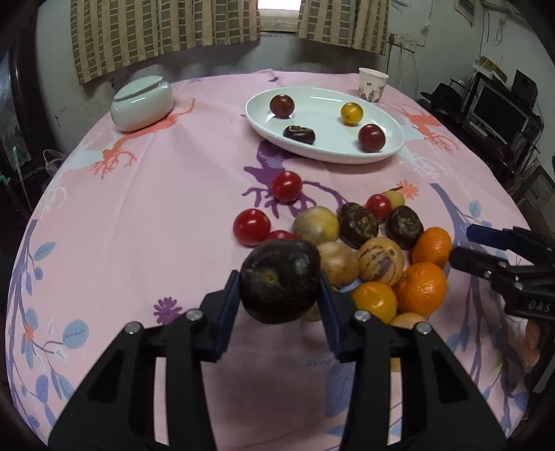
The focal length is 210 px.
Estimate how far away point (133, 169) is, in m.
0.240
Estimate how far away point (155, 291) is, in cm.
14.9
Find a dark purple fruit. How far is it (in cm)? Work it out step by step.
Location: (305, 135)
Endpoints: (284, 129), (315, 138)
Size in pixels = √((315 - 284)² + (138 - 129)²) = 32 px
Real size ≈ 4.0 cm
Depth = focal length · real size / size in pixels = 210 · 4.0 / 32 = 26.2 cm
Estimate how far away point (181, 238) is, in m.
0.183
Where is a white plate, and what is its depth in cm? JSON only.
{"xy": [316, 107], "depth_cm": 35.9}
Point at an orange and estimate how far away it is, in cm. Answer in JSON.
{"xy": [420, 290], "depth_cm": 12.2}
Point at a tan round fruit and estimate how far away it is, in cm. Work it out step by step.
Location: (316, 226)
Endpoints: (297, 216), (339, 234)
Size in pixels = √((339 - 297)² + (234 - 216)²) = 46 px
Real size ≈ 3.8 cm
Depth = focal length · real size / size in pixels = 210 · 3.8 / 46 = 17.3 cm
